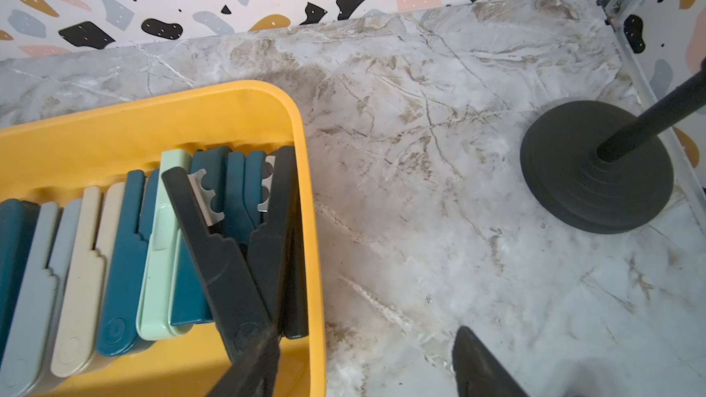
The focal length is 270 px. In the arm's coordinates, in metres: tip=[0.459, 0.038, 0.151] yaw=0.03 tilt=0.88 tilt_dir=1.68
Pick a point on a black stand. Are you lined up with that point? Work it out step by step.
Black stand: pixel (595, 165)
Going straight down, the gripper lands at: (383, 329)
Gap right in the picture: about 0.178 m
Gap up in the picture: about 0.116 m
Picture right, in the arm's axes = (cos(yaw), sin(yaw)) = (cos(0.03), sin(0.03)) = (1.000, 0.030)
Picture up, in the arm's axes = (-sin(yaw), cos(yaw)) = (-0.030, 1.000)
Move = gap right * picture right + gap up * picture up = 0.178 * (1.000, 0.030) + 0.116 * (-0.030, 1.000) = (0.175, 0.121) m
Target = tip + move = (0.459, 0.038) + (0.175, 0.121) = (0.634, 0.159) m
Distance to move = sqrt(0.175^2 + 0.121^2) = 0.213 m
Lined up (within 0.02 m)? 0.213 >= 0.02, so no
